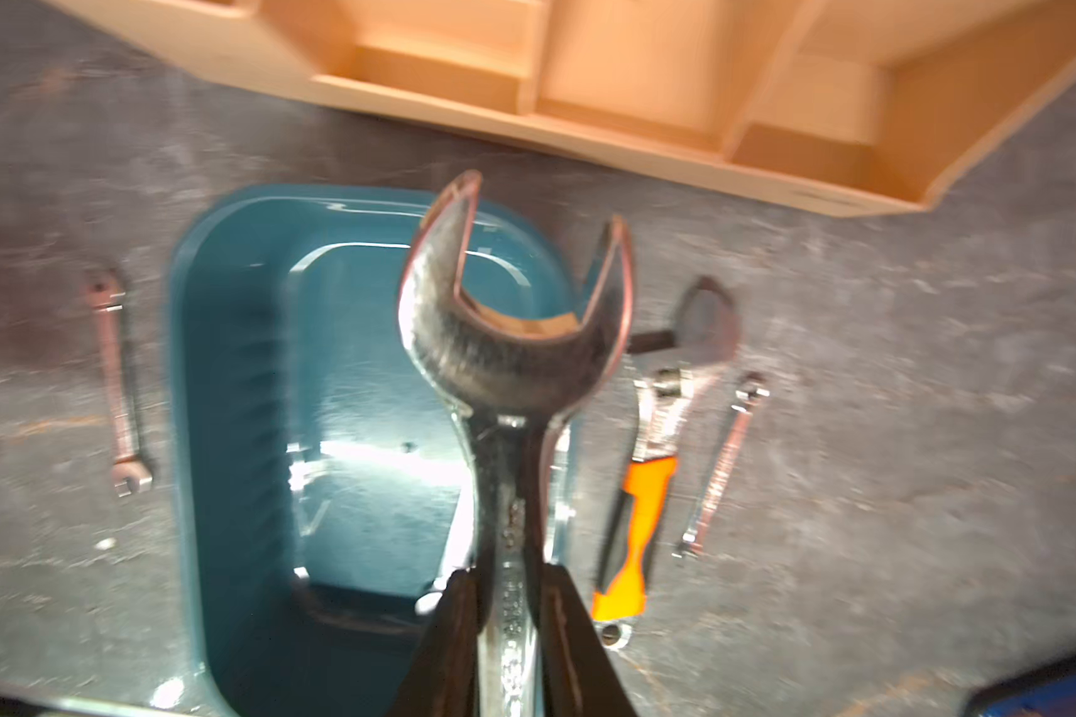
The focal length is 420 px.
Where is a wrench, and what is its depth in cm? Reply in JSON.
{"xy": [132, 476], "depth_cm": 25.5}
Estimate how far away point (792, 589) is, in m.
0.255
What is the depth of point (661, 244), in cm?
22.1
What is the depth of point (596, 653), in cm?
6.7
